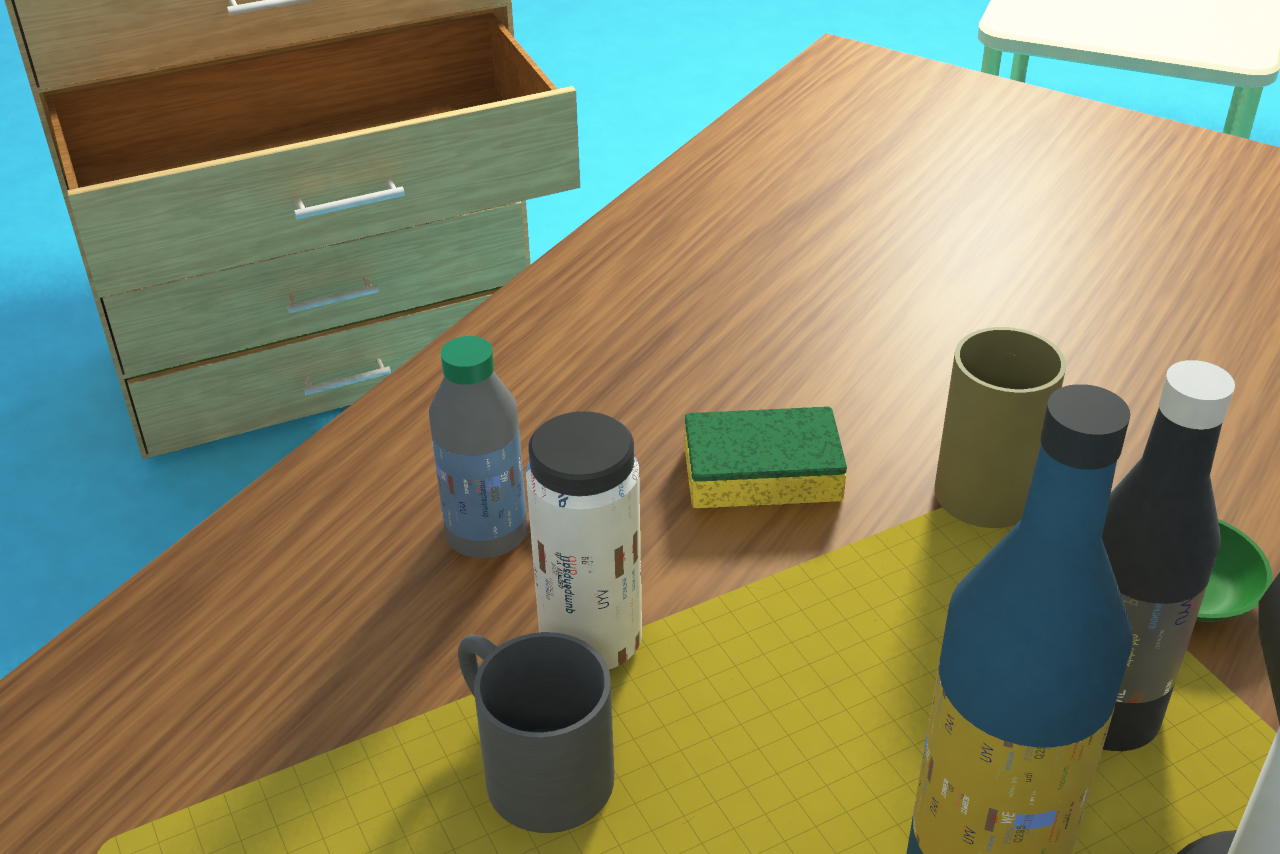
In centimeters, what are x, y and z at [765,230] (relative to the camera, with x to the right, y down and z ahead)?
(10.3, -16.2, 121.4)

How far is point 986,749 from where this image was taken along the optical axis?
0.63 meters

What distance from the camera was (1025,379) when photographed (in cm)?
93.1

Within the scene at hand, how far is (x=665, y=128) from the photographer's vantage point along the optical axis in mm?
2974

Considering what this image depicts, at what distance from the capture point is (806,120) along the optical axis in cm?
136.0

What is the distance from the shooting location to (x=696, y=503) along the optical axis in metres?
0.95

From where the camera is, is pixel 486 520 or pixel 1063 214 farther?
pixel 1063 214

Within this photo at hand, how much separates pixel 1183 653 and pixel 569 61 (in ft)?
8.70

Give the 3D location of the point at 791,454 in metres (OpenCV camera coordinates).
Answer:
(0.098, 0.018, 0.949)

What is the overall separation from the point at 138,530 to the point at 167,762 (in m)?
1.36

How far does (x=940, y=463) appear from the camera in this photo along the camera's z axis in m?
0.94

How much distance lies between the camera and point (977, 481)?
915 millimetres

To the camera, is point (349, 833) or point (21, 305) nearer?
point (349, 833)

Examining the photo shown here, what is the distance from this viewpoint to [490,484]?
0.89 metres

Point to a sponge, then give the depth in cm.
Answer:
(764, 457), 94.7 cm

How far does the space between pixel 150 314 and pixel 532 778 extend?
4.905 ft

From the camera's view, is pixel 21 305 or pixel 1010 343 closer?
pixel 1010 343

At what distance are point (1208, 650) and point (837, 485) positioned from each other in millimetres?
241
